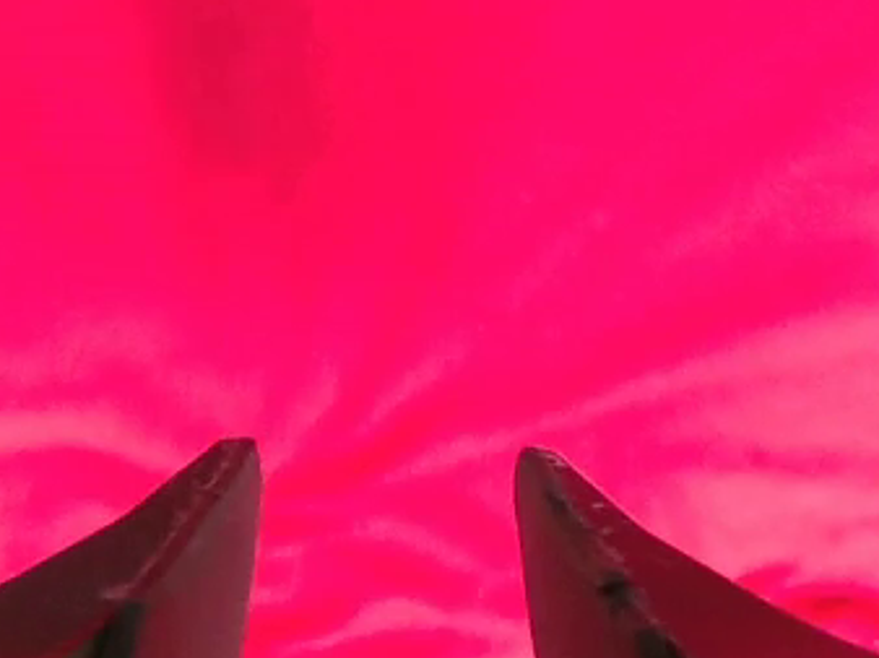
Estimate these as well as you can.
(1) Quick one: fingertip distance to the red cloth @ <698, 100>? Measure in millimeters.
Solution: 74
